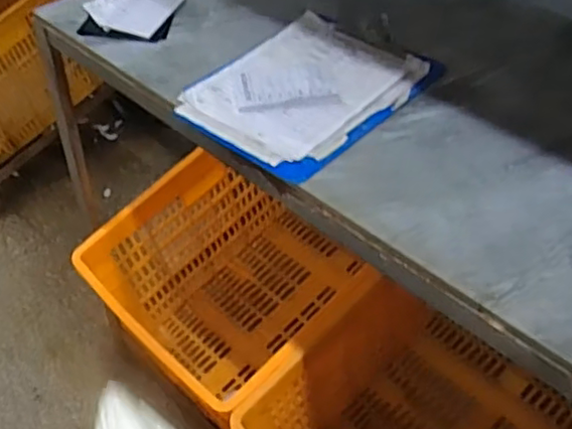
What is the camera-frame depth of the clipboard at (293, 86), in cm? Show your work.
Opposite edges: (175, 113), (443, 67)
Real size parallel to the image plane ≈ 34.9 cm
Apparent size = √((443 − 175)² + (113 − 67)²) = 272 px
Focal length ≈ 650 px
Depth = focal length × real size ÷ apparent size = 650 × 34.9 ÷ 272 = 83.4 cm
